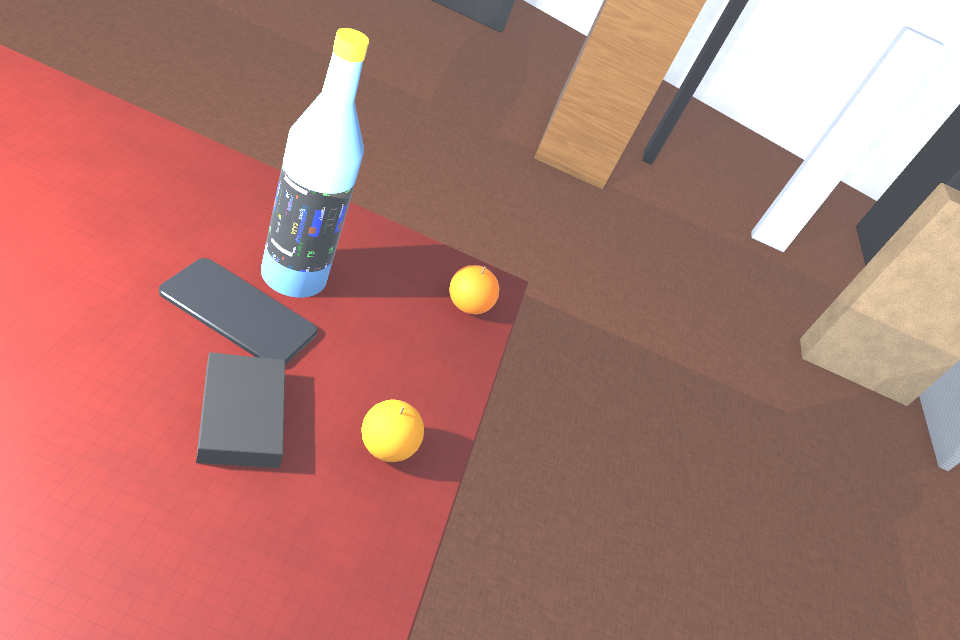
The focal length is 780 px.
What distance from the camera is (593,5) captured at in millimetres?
3698

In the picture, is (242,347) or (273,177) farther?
(273,177)

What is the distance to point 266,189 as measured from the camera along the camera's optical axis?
3.273ft

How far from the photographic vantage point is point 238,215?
0.95 m

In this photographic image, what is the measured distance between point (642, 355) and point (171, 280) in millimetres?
1604

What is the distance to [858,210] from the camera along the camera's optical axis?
3441 mm

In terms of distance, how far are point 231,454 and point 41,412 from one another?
167mm

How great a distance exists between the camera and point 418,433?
74.8 centimetres

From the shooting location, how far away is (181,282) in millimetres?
830

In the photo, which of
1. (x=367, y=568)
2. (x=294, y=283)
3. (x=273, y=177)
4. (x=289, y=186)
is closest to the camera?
(x=367, y=568)

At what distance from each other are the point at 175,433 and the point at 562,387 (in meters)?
1.39

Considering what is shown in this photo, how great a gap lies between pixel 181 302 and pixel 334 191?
199 millimetres

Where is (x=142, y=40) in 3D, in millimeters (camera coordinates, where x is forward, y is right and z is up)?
(2463, -1064, 881)

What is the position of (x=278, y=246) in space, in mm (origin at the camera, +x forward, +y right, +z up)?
(841, -217, 79)

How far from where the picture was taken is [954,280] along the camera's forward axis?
2188mm

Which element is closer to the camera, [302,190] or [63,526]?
[63,526]

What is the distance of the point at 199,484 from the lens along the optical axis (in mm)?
686
